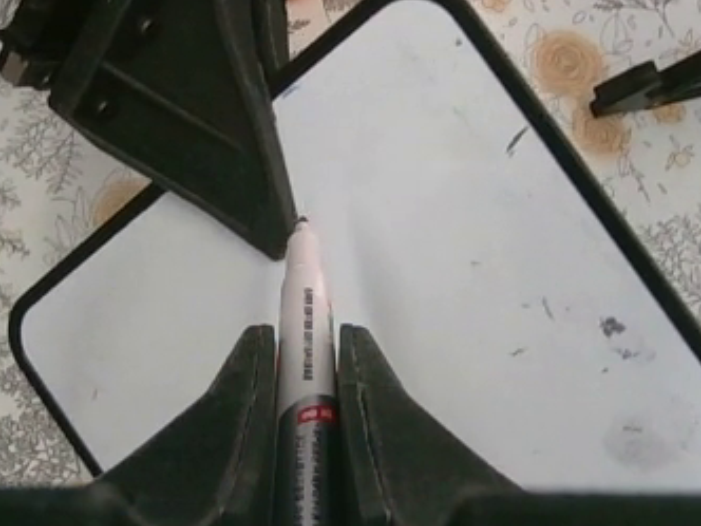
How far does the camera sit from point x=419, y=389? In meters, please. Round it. roughly 0.26 meters
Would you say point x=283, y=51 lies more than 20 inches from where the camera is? nope
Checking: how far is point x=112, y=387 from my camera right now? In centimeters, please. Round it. roughly 29 centimeters
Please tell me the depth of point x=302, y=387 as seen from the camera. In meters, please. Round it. roughly 0.12 meters
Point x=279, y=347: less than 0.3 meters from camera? yep
